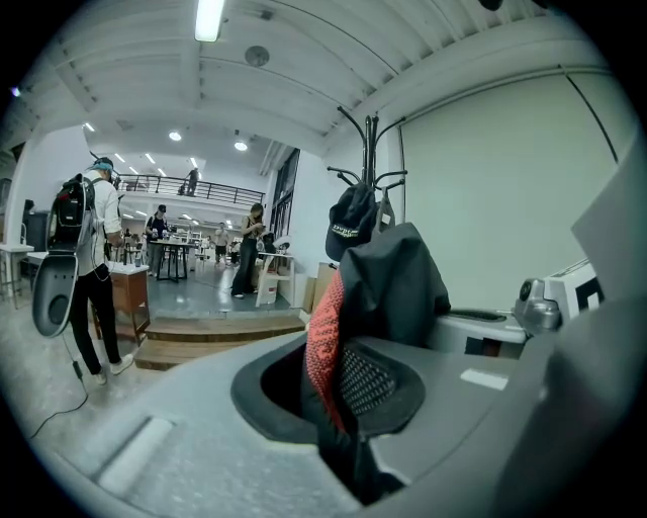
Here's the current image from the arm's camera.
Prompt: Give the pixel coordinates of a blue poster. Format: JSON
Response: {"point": null}

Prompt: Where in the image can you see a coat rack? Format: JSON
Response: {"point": [369, 183]}

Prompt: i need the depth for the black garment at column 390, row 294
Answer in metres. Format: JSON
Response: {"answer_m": 0.10}

